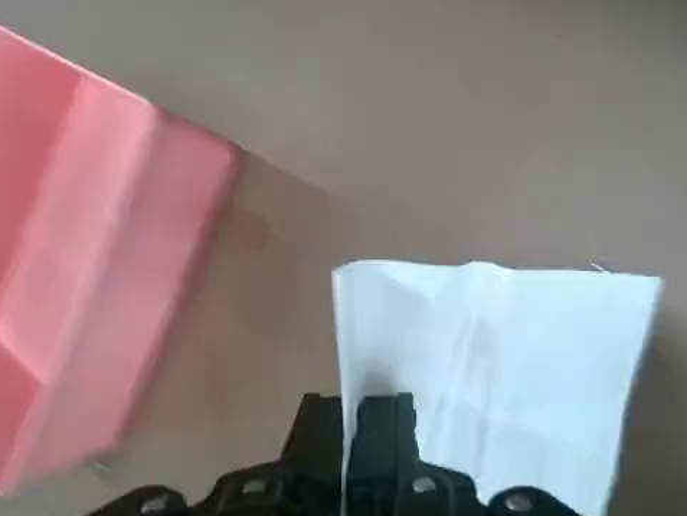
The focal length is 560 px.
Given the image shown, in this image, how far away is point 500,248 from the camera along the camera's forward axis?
37.4 centimetres

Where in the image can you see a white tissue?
(497, 363)

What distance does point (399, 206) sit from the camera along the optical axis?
413 mm

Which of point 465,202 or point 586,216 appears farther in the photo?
point 465,202

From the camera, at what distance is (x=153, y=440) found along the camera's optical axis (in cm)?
51.5

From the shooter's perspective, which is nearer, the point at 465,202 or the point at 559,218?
the point at 559,218

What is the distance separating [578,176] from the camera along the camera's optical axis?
351 mm

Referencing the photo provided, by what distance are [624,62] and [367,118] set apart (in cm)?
18.6

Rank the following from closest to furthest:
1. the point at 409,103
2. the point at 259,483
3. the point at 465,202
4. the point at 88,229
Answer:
the point at 259,483, the point at 465,202, the point at 409,103, the point at 88,229

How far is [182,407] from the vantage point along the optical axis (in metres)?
0.501

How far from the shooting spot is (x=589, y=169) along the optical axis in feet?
1.142

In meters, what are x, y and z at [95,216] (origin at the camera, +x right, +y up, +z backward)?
(-0.241, 0.040, -0.567)

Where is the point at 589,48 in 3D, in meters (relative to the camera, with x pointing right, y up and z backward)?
(0.163, 0.139, -0.353)

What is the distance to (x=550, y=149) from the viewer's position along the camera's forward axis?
0.361m

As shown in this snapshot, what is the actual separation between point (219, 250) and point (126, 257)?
0.272ft

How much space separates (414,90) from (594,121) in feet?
0.436

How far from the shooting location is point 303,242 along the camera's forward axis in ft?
1.481

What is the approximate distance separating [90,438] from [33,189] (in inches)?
10.62
